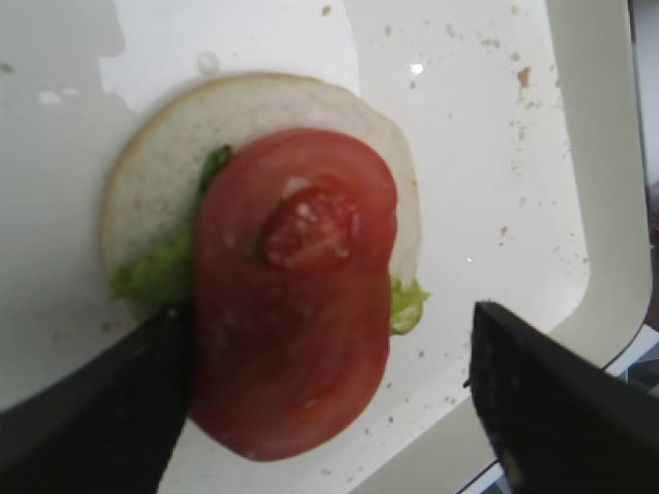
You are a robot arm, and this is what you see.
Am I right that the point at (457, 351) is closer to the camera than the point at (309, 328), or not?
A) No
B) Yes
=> A
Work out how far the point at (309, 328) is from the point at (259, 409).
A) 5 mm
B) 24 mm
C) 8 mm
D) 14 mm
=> B
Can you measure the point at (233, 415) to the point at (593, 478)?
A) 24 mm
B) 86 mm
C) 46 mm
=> B
